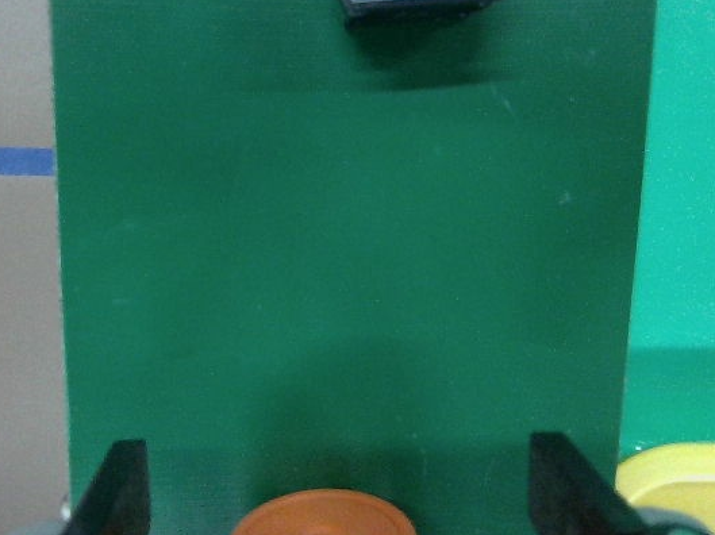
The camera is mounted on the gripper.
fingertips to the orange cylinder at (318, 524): 0.023 metres
